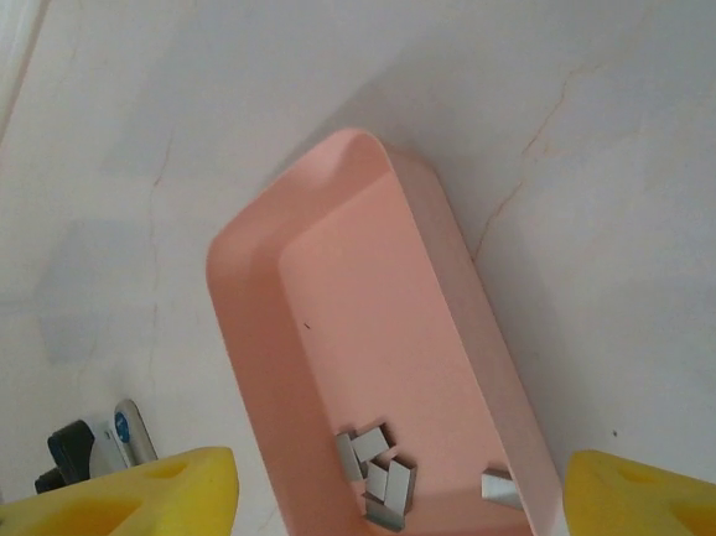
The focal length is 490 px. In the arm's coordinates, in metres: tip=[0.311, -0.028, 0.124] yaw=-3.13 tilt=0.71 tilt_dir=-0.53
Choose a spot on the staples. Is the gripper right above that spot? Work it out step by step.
Staples: at (378, 477)
Spot straight below the gripper: (578, 356)
Gap right in the image ≈ -0.095 m
Gap up in the image ≈ -0.076 m
Image right, in the arm's axes = (cos(yaw), sin(yaw)) = (cos(-3.13), sin(-3.13)) = (-1.000, -0.012)
Image up, in the arm's axes = (-sin(yaw), cos(yaw)) = (0.012, -1.000)
Move = gap right × image right + gap up × image up = -0.095 × (-1.000, -0.012) + (-0.076) × (0.012, -1.000) = (0.094, 0.077) m
New position = tip + move = (0.311, -0.028) + (0.094, 0.077) = (0.405, 0.049) m
Length of the move = √(0.094² + 0.077²) = 0.122 m
Lined up (within 0.02 m)? 0.122 ≥ 0.02, so no
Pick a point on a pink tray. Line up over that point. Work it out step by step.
Pink tray: at (372, 322)
Spot straight below the gripper: (578, 356)
Gap right in the image ≈ -0.101 m
Gap up in the image ≈ 0.003 m
Image right, in the arm's axes = (cos(yaw), sin(yaw)) = (cos(-3.13), sin(-3.13)) = (-1.000, -0.012)
Image up, in the arm's axes = (-sin(yaw), cos(yaw)) = (0.012, -1.000)
Move = gap right × image right + gap up × image up = -0.101 × (-1.000, -0.012) + 0.003 × (0.012, -1.000) = (0.101, -0.002) m
New position = tip + move = (0.311, -0.028) + (0.101, -0.002) = (0.412, -0.030) m
Length of the move = √(0.101² + (-0.002)²) = 0.101 m
Already lined up (within 0.02 m)? 0.101 ≥ 0.02, so no
